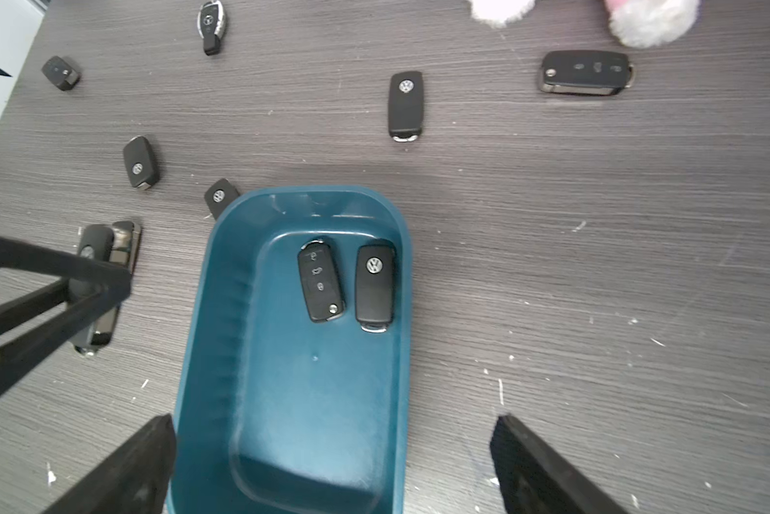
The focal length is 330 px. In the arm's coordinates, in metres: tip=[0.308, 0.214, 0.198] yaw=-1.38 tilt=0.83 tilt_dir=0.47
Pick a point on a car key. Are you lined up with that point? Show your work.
Car key: pixel (316, 260)
Where the gripper would land if lowered straight down: (401, 393)
Gap right in the picture: about -0.075 m
Gap up in the picture: about 0.096 m
Picture right, in the arm's axes = (cos(yaw), sin(yaw)) = (cos(-1.38), sin(-1.38)) = (0.190, -0.982)
Picture up, in the arm's axes = (-sin(yaw), cos(yaw)) = (0.982, 0.190)
Move = gap right * picture right + gap up * picture up = -0.075 * (0.190, -0.982) + 0.096 * (0.982, 0.190) = (0.080, 0.092) m
Target = tip + move = (0.308, 0.214) + (0.080, 0.092) = (0.388, 0.306) m
Length of the move = sqrt(0.080^2 + 0.092^2) = 0.122 m
Lined up (within 0.02 m)? 0.122 >= 0.02, so no
